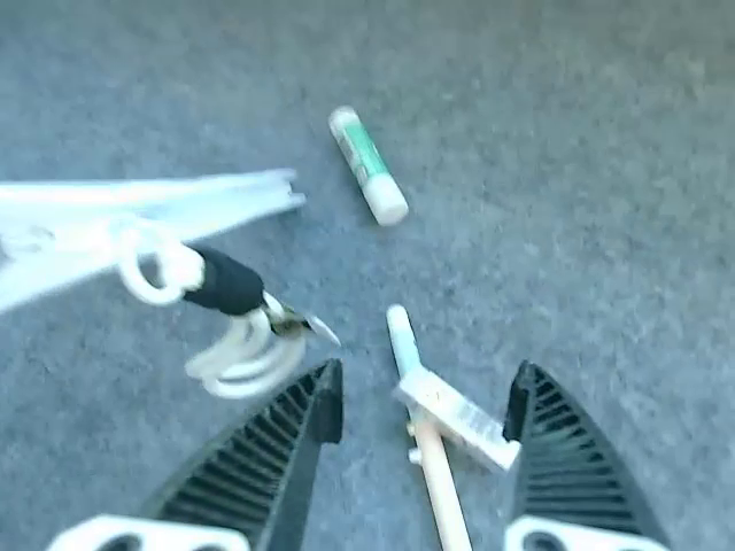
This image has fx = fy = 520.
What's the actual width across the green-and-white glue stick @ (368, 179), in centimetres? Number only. 1.9
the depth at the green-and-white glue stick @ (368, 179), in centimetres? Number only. 29.8
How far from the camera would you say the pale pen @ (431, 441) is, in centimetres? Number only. 23.8
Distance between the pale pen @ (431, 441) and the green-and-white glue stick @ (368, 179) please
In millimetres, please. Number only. 148
